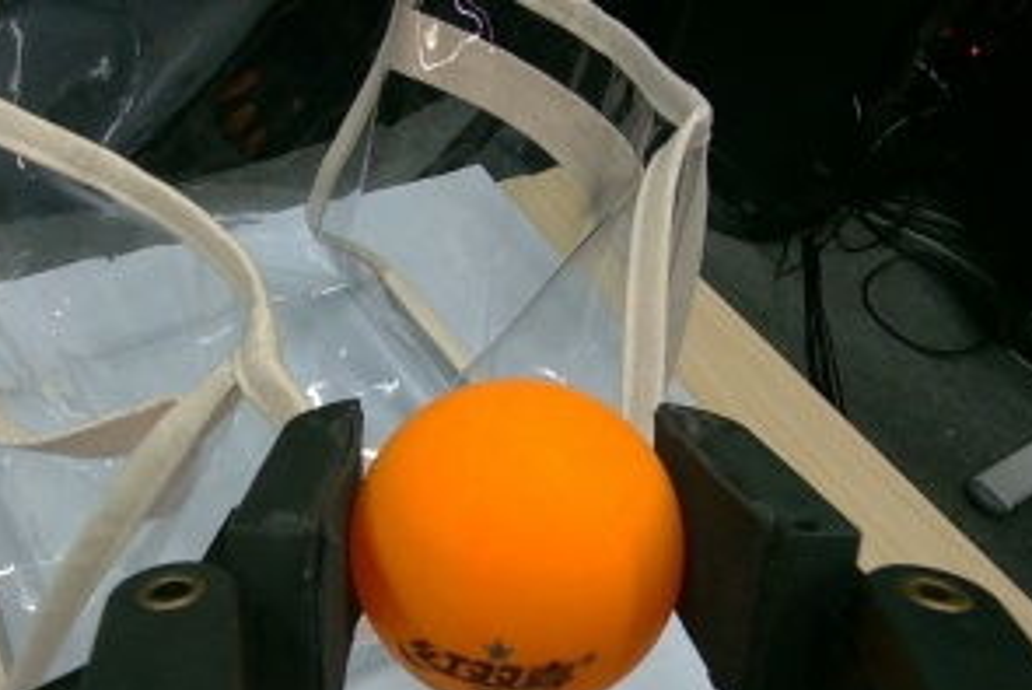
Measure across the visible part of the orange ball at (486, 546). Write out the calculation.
True size ≈ 3.7 cm
Endpoints: (355, 546), (680, 546)
Size in the image = 680 - 355 = 325 px
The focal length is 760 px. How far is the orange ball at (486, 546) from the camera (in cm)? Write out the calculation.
Depth = focal length × true size / size in the image = 760 × 3.7 / 325 = 8.7 cm
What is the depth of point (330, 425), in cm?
9.8
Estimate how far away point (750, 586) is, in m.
0.08
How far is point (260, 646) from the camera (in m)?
0.07
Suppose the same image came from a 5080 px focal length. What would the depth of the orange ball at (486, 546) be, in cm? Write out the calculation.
Depth = focal length × true size / size in the image = 5080 × 3.7 / 325 = 57.8 cm
